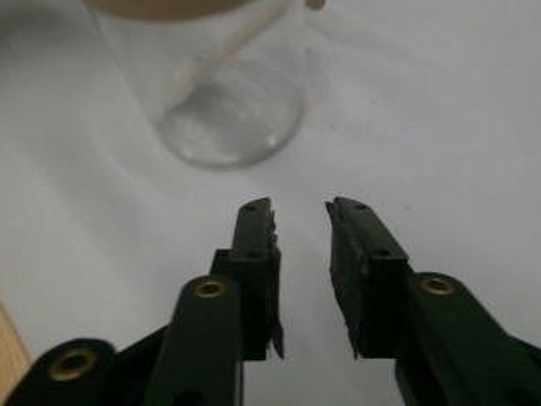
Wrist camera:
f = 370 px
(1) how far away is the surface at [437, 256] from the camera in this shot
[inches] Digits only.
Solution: 5.7
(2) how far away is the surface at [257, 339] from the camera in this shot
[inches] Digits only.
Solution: 2.9
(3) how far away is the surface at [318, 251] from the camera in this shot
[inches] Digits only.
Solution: 5.9
